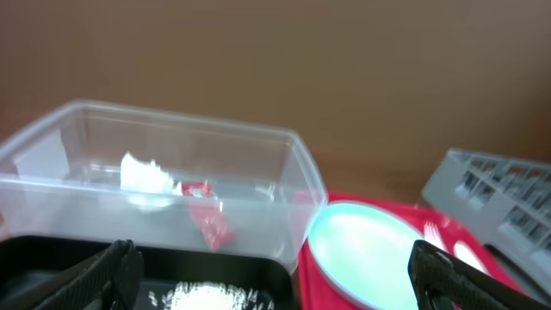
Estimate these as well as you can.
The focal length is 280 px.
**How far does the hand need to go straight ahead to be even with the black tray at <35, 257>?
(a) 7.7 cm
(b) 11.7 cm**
b

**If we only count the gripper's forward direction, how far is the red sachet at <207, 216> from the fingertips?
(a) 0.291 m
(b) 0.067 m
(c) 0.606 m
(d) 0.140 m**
d

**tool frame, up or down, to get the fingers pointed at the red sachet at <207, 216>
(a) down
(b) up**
a

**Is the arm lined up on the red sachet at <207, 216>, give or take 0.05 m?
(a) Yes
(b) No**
b

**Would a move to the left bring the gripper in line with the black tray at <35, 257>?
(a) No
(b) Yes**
b

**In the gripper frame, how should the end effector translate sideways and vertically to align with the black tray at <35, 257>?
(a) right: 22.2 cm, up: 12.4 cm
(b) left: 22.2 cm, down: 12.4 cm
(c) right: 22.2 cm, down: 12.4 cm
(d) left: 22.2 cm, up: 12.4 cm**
b

